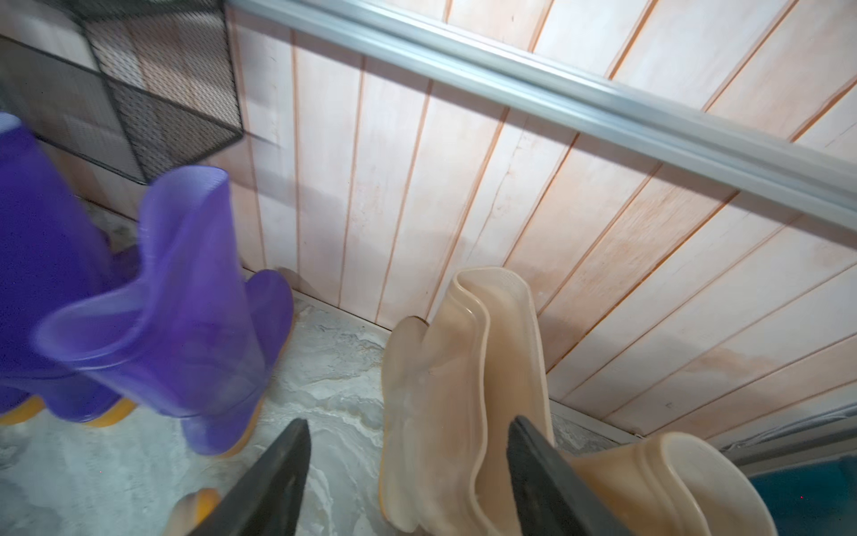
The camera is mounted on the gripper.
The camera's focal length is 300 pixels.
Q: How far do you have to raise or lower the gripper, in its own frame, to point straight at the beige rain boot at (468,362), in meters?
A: 0.053 meters down
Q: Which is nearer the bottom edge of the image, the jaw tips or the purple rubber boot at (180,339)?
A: the jaw tips
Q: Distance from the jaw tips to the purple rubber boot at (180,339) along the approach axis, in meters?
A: 0.081 meters
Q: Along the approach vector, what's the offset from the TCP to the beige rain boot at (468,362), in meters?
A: 0.086 meters
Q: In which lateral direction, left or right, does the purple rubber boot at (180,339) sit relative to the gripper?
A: left
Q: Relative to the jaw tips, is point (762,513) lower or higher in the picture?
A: lower
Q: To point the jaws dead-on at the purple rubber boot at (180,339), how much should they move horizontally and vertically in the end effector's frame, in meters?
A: 0.143 meters left / 0.033 meters down
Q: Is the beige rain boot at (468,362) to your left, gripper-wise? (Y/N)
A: N
